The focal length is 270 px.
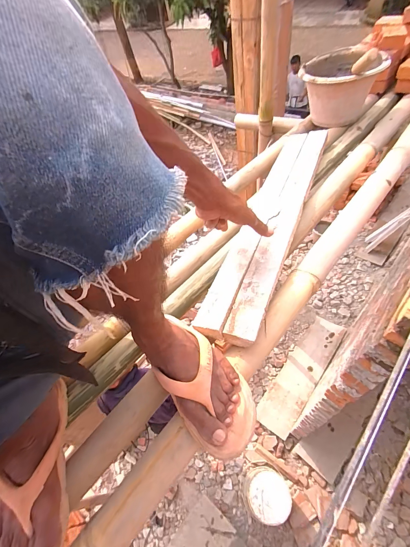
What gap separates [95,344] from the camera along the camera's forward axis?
0.530 metres

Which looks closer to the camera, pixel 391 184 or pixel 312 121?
pixel 391 184

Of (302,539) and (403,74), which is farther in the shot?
(302,539)

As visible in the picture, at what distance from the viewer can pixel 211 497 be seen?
6.026ft

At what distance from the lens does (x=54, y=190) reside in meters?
0.110

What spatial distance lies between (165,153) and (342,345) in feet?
8.065

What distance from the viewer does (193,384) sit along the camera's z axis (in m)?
0.379

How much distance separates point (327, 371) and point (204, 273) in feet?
6.741

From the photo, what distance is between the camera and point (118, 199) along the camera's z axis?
11.8cm

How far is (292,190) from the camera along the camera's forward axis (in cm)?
67.5

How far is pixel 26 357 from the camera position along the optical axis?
0.329m

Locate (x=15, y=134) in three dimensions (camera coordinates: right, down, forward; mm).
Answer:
(-67, -49, 94)

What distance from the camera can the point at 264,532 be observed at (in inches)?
68.06

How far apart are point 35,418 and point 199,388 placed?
0.251m

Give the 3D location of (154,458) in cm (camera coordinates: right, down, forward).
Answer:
(-7.3, 27.0, 39.0)

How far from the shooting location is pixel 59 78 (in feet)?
0.312

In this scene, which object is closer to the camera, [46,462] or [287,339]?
[46,462]

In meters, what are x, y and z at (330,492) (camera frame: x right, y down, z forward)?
(0.848, 1.480, 1.801)

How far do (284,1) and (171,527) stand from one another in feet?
9.990

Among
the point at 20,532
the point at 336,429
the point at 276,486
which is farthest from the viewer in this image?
the point at 336,429

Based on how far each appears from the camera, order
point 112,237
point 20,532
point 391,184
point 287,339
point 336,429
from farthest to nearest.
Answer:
point 287,339
point 336,429
point 391,184
point 20,532
point 112,237

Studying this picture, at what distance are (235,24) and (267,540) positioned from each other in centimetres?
288.0

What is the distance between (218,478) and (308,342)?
1.296 m
